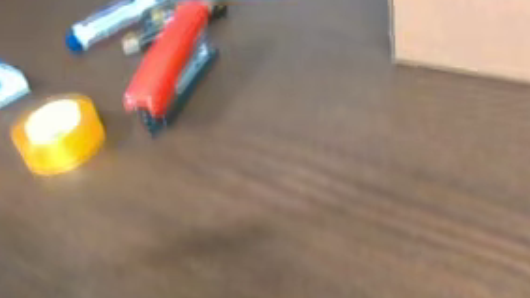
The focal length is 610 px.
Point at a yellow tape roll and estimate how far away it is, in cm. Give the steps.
Location: (58, 135)
Edges: (23, 155), (96, 113)
Span in the image = √((96 - 23)² + (155 - 113)²) = 84 px
Physical span ≈ 5.3 cm
Distance = focal length × physical span / span in the image = 610 × 5.3 / 84 = 38.5 cm
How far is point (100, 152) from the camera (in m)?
0.393
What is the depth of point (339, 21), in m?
0.461
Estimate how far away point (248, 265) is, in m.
0.306
